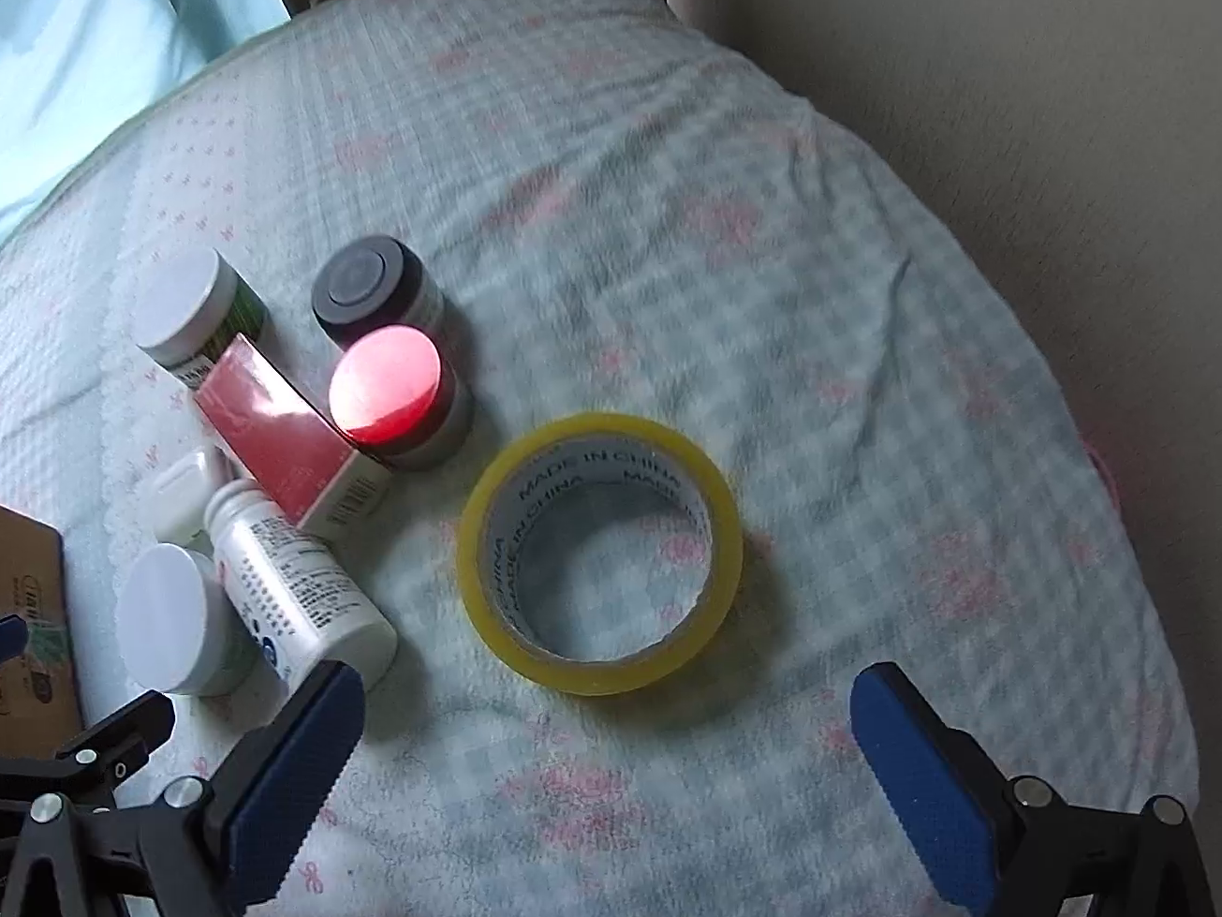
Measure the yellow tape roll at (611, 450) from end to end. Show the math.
Actual size ≈ 9.3 cm
Endpoints: (457, 554), (742, 554)
Size in the image = 742 - 457 = 285 px
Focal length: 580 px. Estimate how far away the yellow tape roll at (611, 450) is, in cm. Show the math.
Distance = focal length · actual size / size in the image = 580 · 9.3 / 285 = 18.9 cm
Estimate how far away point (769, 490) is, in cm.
22.5
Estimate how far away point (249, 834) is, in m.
0.062
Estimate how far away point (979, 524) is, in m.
0.213
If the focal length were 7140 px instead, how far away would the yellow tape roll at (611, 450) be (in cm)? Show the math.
Distance = focal length · actual size / size in the image = 7140 · 9.3 / 285 = 233.0 cm
